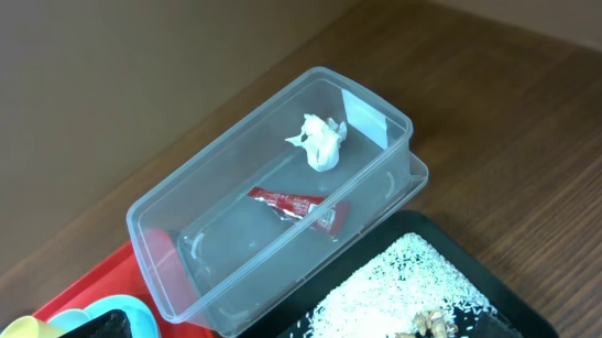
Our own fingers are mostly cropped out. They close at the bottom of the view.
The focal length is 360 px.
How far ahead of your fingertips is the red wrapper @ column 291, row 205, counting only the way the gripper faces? approx. 34.0 centimeters
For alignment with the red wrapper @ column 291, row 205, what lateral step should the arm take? left 1.6 centimeters
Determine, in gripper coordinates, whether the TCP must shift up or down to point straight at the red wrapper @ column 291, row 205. down
